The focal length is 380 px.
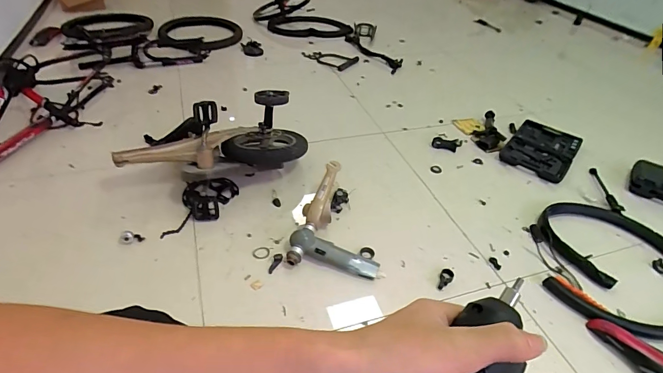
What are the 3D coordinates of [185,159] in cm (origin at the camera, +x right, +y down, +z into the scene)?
(-45.3, -8.3, 118.9)

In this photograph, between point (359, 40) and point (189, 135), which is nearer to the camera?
point (189, 135)

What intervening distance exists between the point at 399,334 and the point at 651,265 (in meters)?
1.290

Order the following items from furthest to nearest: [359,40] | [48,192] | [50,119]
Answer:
[359,40], [50,119], [48,192]

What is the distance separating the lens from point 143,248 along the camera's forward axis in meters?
1.092

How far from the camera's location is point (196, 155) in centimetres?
118.1

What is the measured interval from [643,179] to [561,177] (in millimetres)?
292

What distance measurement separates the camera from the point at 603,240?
119.4 cm

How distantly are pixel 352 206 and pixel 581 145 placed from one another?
1057mm

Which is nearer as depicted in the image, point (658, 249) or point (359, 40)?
point (658, 249)

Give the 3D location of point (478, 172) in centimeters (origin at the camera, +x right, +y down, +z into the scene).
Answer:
(56.5, -5.2, 147.8)

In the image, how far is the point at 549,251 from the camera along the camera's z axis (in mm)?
1156

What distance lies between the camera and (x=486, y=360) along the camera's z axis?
213 mm

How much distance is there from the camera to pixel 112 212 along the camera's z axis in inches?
45.43

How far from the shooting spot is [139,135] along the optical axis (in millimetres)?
1488

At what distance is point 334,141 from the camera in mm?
1575

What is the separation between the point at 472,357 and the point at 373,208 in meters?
1.072

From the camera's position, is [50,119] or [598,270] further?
[50,119]

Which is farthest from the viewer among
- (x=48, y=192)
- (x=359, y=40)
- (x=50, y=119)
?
(x=359, y=40)

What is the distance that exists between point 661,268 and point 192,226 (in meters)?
1.385

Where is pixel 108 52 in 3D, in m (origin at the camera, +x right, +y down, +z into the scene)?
(-0.993, -0.598, 1.713)

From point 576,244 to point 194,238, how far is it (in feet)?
3.778

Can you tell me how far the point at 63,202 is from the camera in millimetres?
1189
